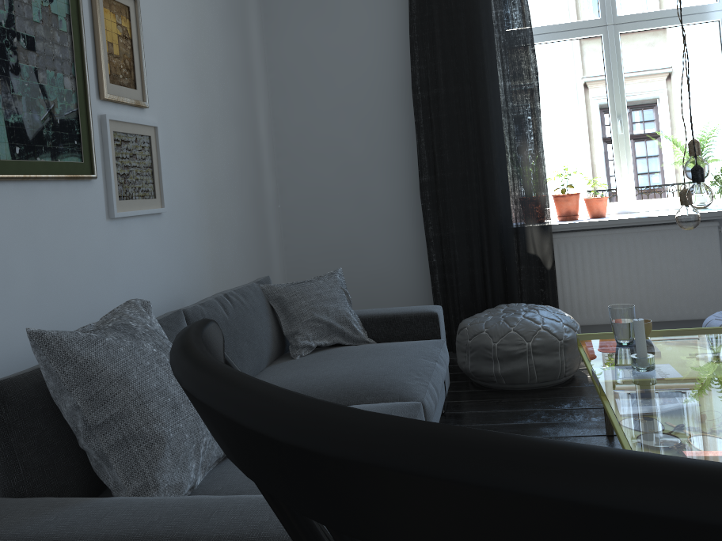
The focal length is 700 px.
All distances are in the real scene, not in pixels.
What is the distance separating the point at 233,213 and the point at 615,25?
2.90 metres

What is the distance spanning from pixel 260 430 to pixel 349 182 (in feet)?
14.5

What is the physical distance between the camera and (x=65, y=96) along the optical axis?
8.04 feet

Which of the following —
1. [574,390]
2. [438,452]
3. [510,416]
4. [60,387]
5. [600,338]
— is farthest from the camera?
[600,338]

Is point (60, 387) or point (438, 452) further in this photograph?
point (60, 387)

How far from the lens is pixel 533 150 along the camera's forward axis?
13.9 ft

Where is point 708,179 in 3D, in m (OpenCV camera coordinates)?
(2.34, -0.61, 4.64)

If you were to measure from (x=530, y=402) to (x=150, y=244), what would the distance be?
1916 mm

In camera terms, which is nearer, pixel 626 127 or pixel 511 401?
pixel 511 401

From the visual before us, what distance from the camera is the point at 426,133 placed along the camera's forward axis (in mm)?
4356

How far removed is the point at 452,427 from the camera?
0.21m

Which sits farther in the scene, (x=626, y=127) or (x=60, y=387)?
(x=626, y=127)

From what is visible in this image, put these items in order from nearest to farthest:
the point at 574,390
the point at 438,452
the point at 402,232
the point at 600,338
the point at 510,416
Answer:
the point at 438,452 → the point at 510,416 → the point at 574,390 → the point at 402,232 → the point at 600,338

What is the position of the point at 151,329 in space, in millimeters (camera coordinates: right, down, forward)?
(-559, 155, 1899)

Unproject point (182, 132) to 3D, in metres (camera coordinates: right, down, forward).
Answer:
(-0.87, -0.67, 3.36)

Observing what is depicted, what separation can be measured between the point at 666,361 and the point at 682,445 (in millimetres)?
1203

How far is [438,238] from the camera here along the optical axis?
4.43 meters

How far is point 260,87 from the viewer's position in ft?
14.8

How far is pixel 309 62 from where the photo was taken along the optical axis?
458 centimetres

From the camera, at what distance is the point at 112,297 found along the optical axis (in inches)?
107

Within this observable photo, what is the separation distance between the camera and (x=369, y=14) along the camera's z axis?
4.46 meters

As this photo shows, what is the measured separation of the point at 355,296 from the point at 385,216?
58cm

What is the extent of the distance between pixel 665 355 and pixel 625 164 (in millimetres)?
4251
